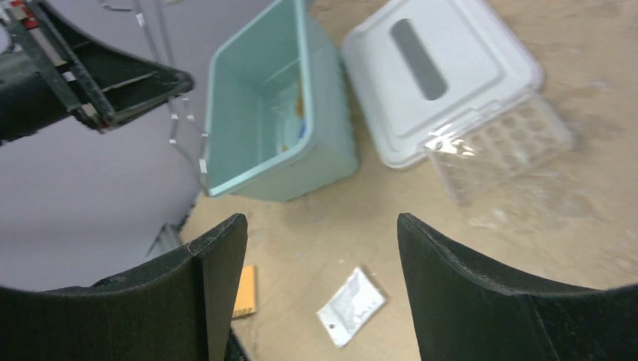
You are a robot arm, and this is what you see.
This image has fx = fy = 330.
For this image, determine the depth of the point at column 188, row 230. Give it in cm. Reply in plain English.
It's roughly 73.8 cm from the lens.
I want to know how far the point at column 371, row 305 is from the camera. Give it in cm. Reply in plain English.
It's roughly 41.9 cm from the lens.
Give me the depth of the point at column 53, row 178. Give it in cm. Reply in plain English.
It's 60.7 cm away.
Give an estimate of the distance between the point at column 53, row 178 and the point at column 322, row 63. Give it in cm. Reply in plain English.
The distance is about 55.0 cm.
The point at column 322, row 63: more than 36 cm from the lens or not? True or false?
true
What is the direct line distance between the point at column 618, row 53 and the point at column 466, row 60, in cm? Reply in plain English.
About 15.1 cm, straight-line.
Please tell me the depth of the point at column 410, row 326 as seen from the camera. Give it in cm. Reply in plain English.
The point at column 410, row 326 sits about 38.7 cm away.
Between the point at column 618, row 53 and the point at column 466, row 60, which is nearer the lens? Reply in plain English.
the point at column 618, row 53
